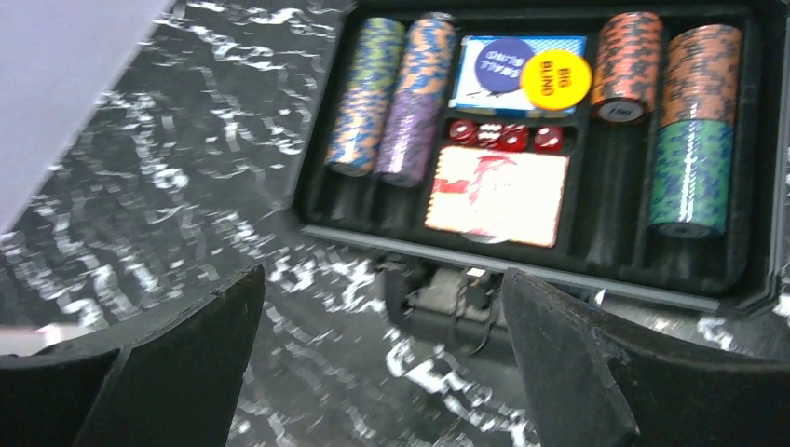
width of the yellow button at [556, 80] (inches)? Around 1.9 inches.
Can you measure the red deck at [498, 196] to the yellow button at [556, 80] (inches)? Around 3.9 inches.
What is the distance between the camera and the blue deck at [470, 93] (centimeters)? Around 32.2 centimeters.
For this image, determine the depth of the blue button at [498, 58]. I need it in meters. Around 0.319 meters.
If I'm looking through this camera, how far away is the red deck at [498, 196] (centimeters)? Around 28.8 centimeters.
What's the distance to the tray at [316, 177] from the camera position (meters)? Around 0.337 meters.
